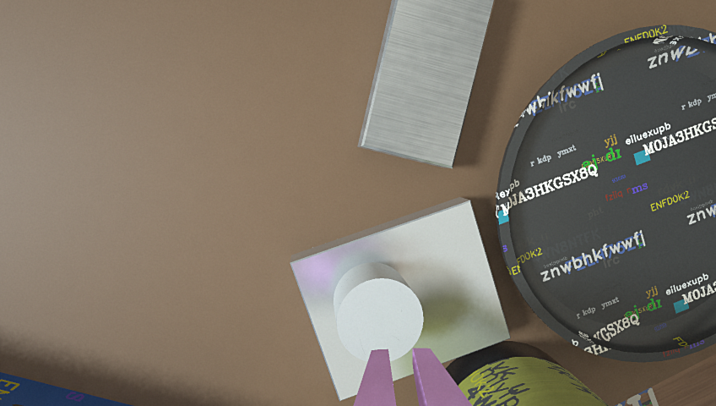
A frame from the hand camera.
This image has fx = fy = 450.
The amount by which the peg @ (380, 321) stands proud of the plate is 21 millimeters.
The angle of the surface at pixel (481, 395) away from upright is 0 degrees.
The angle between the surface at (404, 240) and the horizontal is 0 degrees.
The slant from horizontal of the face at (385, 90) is 0 degrees.
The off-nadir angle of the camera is 9 degrees.
